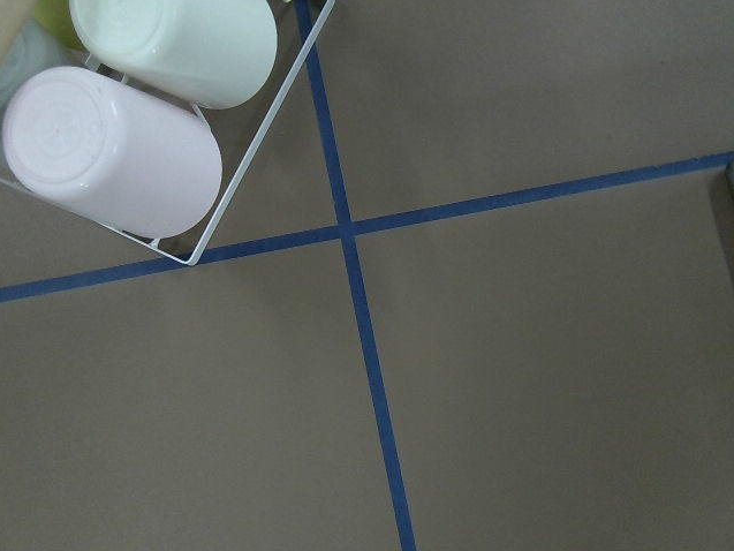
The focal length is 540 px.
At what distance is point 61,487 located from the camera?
0.36 m

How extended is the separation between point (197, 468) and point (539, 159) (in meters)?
0.33

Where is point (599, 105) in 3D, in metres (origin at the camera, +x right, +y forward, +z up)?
(0.173, 0.398, 0.126)

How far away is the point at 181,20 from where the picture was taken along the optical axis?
235 mm

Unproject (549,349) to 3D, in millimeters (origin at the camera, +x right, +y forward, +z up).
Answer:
(130, 383, -53)

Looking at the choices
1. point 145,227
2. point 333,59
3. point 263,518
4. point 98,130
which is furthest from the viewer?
point 333,59

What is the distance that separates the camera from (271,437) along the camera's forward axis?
37.2 cm

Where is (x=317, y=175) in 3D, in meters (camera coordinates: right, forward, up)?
(-0.036, 0.387, 0.072)

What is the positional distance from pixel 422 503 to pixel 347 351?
11.7 centimetres

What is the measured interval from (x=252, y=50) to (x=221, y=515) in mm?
298

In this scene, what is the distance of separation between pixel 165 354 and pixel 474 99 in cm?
28.8

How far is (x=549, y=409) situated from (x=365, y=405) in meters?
0.13

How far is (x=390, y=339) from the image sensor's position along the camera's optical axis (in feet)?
1.25

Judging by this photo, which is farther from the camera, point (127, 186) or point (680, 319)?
point (680, 319)

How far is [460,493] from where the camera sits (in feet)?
1.22

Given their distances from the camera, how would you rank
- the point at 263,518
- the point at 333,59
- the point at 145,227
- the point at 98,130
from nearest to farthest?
the point at 98,130, the point at 145,227, the point at 263,518, the point at 333,59

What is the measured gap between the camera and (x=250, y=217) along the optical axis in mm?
383

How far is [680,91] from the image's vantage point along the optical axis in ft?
1.31

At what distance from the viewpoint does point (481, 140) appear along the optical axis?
0.39 metres

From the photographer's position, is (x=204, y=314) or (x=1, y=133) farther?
(x=204, y=314)

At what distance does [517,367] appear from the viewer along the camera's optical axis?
38.1 cm

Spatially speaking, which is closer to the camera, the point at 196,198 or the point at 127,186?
the point at 127,186

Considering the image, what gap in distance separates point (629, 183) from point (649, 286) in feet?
0.25
